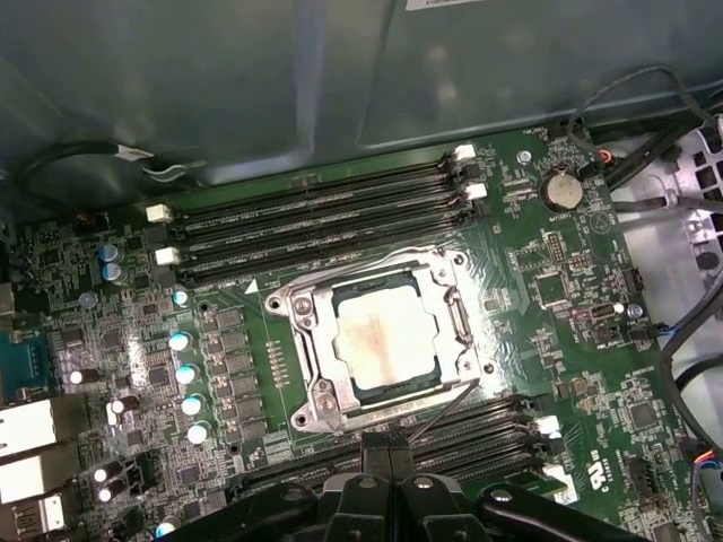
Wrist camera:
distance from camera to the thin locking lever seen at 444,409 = 0.21 metres
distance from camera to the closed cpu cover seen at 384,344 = 0.21 metres
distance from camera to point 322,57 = 0.15 metres
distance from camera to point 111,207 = 0.21 metres
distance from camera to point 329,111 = 0.18 metres
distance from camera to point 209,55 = 0.13 metres
